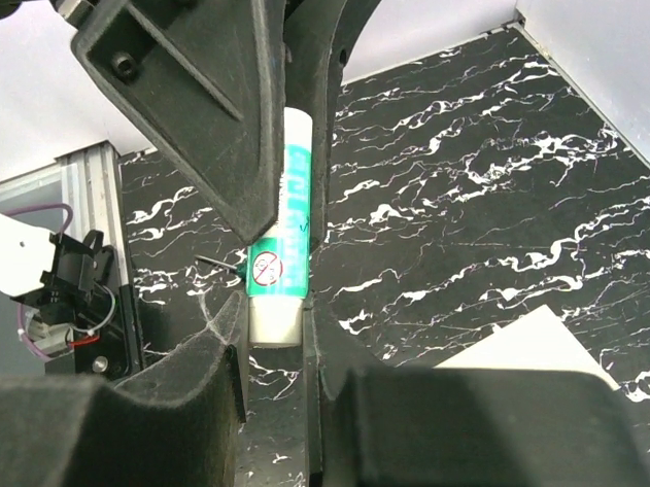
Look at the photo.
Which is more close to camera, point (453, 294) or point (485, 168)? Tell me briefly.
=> Looking at point (453, 294) and point (485, 168), the camera sits closer to point (453, 294).
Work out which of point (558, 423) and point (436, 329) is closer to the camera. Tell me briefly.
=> In the depth comparison of point (558, 423) and point (436, 329), the closer one is point (558, 423).
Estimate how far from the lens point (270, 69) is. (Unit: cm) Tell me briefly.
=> The depth of point (270, 69) is 12.8 cm.
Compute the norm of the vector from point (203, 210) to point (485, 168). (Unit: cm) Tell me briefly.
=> Going straight from point (203, 210) to point (485, 168) covers 40.7 cm.
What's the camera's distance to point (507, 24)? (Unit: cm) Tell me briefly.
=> The camera is separated from point (507, 24) by 78.3 cm.
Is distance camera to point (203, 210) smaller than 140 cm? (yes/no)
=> Yes
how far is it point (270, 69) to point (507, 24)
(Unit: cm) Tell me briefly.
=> The real-world distance between point (270, 69) and point (507, 24) is approximately 80.2 cm.
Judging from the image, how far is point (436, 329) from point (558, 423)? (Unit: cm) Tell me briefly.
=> The vector from point (436, 329) to point (558, 423) has a length of 51.8 cm.
